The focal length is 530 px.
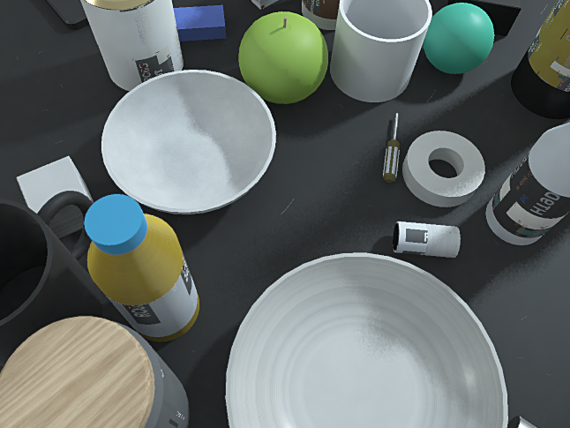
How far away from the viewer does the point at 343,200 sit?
1.531 feet

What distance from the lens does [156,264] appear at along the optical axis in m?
0.304

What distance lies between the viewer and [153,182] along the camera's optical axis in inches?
18.17

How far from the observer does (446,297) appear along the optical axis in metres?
0.391

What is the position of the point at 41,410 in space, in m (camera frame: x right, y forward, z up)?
(-0.118, 0.257, -0.095)

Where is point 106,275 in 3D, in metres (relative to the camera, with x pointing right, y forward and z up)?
(-0.101, 0.301, -0.035)

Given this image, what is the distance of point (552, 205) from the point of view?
15.28 inches

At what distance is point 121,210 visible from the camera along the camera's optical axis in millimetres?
281

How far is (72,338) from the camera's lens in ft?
0.897

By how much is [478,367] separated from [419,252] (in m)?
0.099

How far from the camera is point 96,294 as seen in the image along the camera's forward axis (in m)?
0.405

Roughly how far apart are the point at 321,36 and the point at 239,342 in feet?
0.908

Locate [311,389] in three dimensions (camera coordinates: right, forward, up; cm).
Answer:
(1.9, 38.9, -12.9)

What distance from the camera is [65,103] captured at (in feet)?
1.657
